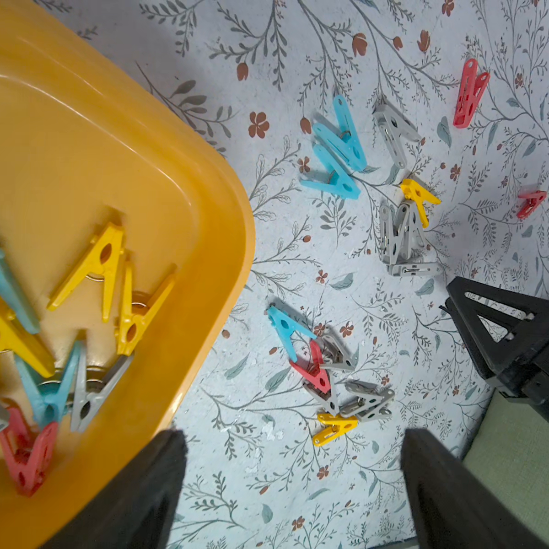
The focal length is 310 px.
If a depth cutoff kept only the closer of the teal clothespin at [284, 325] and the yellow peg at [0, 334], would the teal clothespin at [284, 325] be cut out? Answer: Yes.
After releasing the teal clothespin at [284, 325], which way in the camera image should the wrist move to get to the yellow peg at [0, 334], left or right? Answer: Left.
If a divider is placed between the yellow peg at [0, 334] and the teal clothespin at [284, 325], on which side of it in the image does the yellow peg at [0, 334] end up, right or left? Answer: Left.
